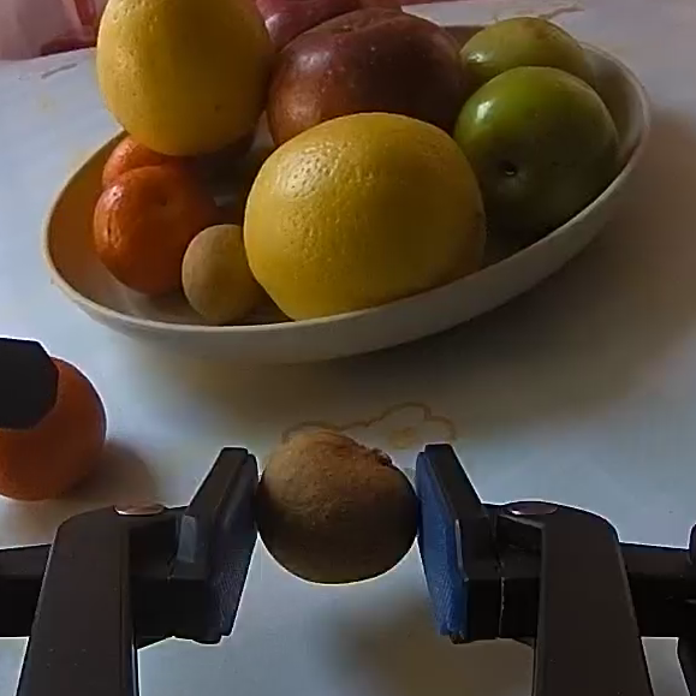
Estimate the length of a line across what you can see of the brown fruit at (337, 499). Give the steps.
True span ≈ 2.3 cm
Opposite edges: (337, 430), (337, 584)
Span in the image = 584 − 430 = 154 px
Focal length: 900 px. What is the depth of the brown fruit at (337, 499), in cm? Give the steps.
Depth = focal length × true span ÷ span in the image = 900 × 2.3 ÷ 154 = 13.4 cm
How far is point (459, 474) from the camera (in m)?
0.118
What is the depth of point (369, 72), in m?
0.244
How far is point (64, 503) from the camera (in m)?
0.208
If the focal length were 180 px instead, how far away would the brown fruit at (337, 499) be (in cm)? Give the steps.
Depth = focal length × true span ÷ span in the image = 180 × 2.3 ÷ 154 = 2.7 cm
